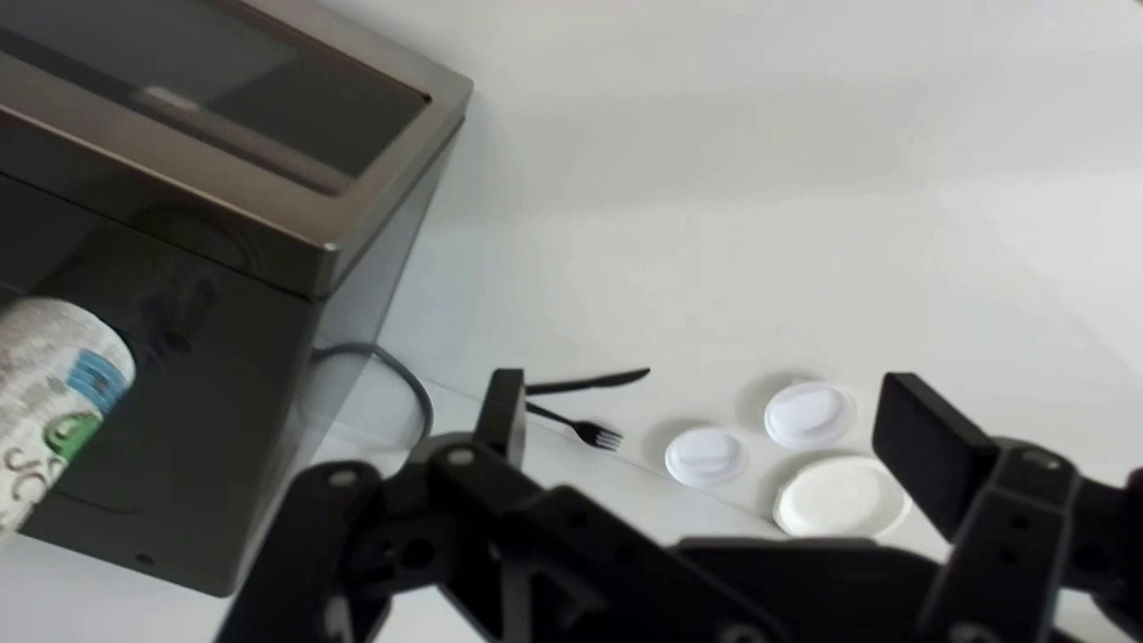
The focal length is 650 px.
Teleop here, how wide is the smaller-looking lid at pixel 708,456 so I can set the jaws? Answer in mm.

That'd be about 90 mm.

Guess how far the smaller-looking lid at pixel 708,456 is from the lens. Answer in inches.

It's roughly 28.6 in from the lens.

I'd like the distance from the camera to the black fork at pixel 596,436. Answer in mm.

718 mm.

